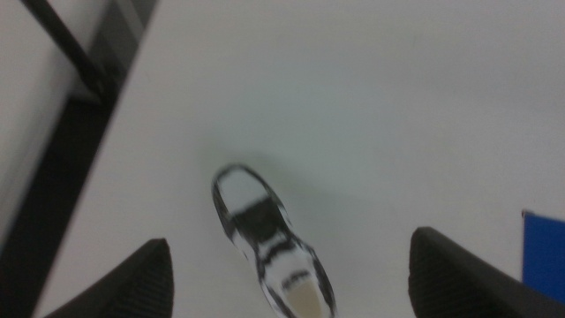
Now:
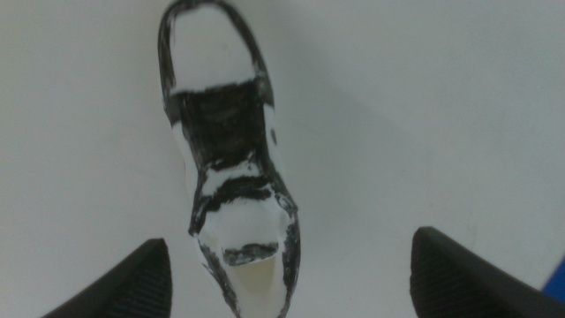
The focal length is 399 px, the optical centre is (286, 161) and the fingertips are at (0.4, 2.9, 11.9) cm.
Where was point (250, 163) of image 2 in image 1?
[279, 232]
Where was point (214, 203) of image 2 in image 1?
[266, 260]
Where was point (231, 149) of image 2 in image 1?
[267, 231]
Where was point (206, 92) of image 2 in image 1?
[246, 211]
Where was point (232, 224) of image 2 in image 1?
[280, 268]
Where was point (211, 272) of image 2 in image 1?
[277, 307]
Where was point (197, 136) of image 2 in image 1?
[247, 231]
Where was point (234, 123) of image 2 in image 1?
[265, 217]
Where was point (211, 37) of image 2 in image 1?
[240, 182]
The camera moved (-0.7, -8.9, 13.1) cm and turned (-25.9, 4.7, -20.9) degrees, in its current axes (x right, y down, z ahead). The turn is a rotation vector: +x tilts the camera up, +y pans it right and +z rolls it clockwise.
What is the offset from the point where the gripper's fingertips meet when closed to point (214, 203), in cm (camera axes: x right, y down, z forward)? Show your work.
Match in image 1: (266, 260)
Lens distortion: small
Corrected for the turn = (266, 260) rotated by (25.9, -4.7, 20.9) degrees = (232, 60)
Shift in y = 60 - 203 = -143 px
Pixels from centre = 60 - 161 = -101 px
Depth = (focal length * move down - pixels from centre * move ahead) / shift = (399 * (-8.9) - (-101) * 13.1) / (-143) = (-3551.1 - (-1323.1)) / (-143) = -2228 / (-143) = 15.6 cm
Right of the camera = (x - centre x) * depth / focal length = (214 - 286) * 15.6 / 399 = -2.8 cm
Down from the camera = (y - centre y) * depth / focal length = (203 - 161) * 15.6 / 399 = 1.6 cm
From the fingertips = (right, down, depth) - fingertips = (-2.8, 1.6, 15.6) - (0.4, 2.9, 11.9) = (-3.2, -1.3, 3.7) cm
Is that point where the fingertips would close? no
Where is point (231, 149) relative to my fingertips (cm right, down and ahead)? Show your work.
Match in image 1: (267, 231)
Lens distortion: small
Corrected for the turn = (267, 231) rotated by (25.9, -4.7, 20.9) degrees = (242, 32)
Shift in y = 32 - 149 = -117 px
Pixels from centre = 32 - 161 = -129 px
Depth = (focal length * move down - pixels from centre * move ahead) / shift = (399 * (-8.9) - (-129) * 13.1) / (-117) = (-3551.1 - (-1689.9)) / (-117) = -1861.2 / (-117) = 15.9 cm
Right of the camera = (x - centre x) * depth / focal length = (231 - 286) * 15.9 / 399 = -2.2 cm
Down from the camera = (y - centre y) * depth / focal length = (149 - 161) * 15.9 / 399 = -0.5 cm
From the fingertips = (right, down, depth) - fingertips = (-2.2, -0.5, 15.9) - (0.4, 2.9, 11.9) = (-2.6, -3.4, 4.0) cm
Is that point where the fingertips would close? no
